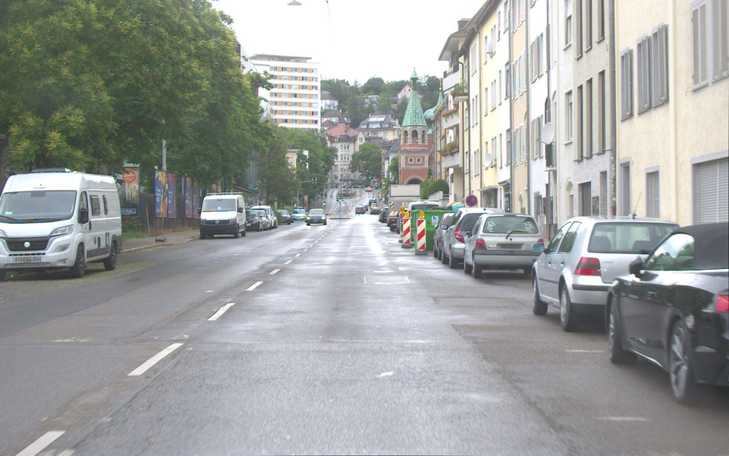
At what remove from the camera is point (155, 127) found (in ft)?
175

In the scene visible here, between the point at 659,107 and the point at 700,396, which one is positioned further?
the point at 659,107

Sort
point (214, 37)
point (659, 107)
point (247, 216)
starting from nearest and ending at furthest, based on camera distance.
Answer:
point (659, 107) → point (214, 37) → point (247, 216)

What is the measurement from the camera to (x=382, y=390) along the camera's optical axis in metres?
10.7

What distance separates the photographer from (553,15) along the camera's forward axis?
2077 inches

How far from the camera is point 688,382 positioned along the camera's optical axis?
1006 centimetres

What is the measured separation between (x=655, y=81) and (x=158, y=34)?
49.5ft

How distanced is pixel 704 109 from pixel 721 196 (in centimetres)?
208

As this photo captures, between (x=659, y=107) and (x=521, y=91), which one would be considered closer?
(x=659, y=107)

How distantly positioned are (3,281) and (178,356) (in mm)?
15277

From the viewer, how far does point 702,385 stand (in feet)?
31.4

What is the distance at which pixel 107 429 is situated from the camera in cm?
898

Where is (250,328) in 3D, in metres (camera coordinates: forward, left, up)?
(15.88, 1.36, -1.28)

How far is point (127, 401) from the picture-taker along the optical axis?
10.2 metres

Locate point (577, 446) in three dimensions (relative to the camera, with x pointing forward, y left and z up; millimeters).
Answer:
(8294, -1371, -1411)

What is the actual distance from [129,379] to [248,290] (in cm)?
1133

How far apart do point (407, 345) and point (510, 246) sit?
14364 millimetres

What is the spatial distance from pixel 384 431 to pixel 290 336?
21.3ft

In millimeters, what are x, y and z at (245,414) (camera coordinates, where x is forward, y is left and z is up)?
(9522, 851, -1384)

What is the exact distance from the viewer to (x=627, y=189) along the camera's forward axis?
119 ft

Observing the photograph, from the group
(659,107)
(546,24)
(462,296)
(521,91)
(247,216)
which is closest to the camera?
(462,296)

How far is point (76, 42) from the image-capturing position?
33.9 m

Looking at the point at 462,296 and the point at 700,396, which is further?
the point at 462,296
